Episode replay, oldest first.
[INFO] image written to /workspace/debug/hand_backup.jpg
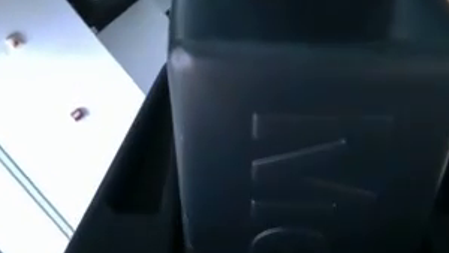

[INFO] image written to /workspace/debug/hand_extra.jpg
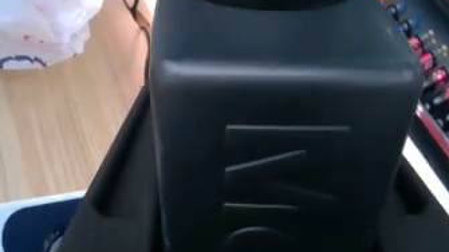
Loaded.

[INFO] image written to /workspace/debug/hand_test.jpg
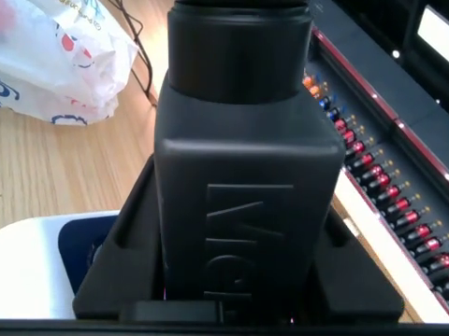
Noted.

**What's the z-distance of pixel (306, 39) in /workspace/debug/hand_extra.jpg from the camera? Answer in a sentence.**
The z-distance from the camera to pixel (306, 39) in /workspace/debug/hand_extra.jpg is 6.1 cm.

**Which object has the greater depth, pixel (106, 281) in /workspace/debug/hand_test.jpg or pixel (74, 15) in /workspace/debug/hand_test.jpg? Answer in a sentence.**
Of pixel (106, 281) in /workspace/debug/hand_test.jpg and pixel (74, 15) in /workspace/debug/hand_test.jpg, the one with the larger depth is pixel (74, 15) in /workspace/debug/hand_test.jpg.

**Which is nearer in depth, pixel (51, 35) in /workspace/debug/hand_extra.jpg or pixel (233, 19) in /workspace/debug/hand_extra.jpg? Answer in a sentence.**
Looking at pixel (51, 35) in /workspace/debug/hand_extra.jpg and pixel (233, 19) in /workspace/debug/hand_extra.jpg, the camera sits closer to pixel (233, 19) in /workspace/debug/hand_extra.jpg.

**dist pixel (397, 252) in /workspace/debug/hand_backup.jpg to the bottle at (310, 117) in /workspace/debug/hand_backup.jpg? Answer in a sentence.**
Between pixel (397, 252) in /workspace/debug/hand_backup.jpg and the bottle at (310, 117) in /workspace/debug/hand_backup.jpg, the distance is 2.9 cm.

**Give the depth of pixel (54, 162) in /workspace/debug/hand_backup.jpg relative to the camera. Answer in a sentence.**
The camera is separated from pixel (54, 162) in /workspace/debug/hand_backup.jpg by 317.6 cm.

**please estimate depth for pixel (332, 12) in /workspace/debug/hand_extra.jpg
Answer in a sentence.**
Pixel (332, 12) in /workspace/debug/hand_extra.jpg lies at roughly 6.6 cm from the camera.

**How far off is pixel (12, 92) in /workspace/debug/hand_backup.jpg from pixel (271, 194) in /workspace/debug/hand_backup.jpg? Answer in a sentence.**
Measured point to point, pixel (271, 194) in /workspace/debug/hand_backup.jpg and pixel (12, 92) in /workspace/debug/hand_backup.jpg are 333.6 cm apart.

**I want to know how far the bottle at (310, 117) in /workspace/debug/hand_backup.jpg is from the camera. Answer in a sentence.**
The bottle at (310, 117) in /workspace/debug/hand_backup.jpg is at a depth of 5.9 cm.

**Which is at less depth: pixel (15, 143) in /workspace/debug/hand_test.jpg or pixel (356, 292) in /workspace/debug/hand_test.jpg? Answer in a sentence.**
Looking at pixel (15, 143) in /workspace/debug/hand_test.jpg and pixel (356, 292) in /workspace/debug/hand_test.jpg, what sits nearer the lens is pixel (356, 292) in /workspace/debug/hand_test.jpg.

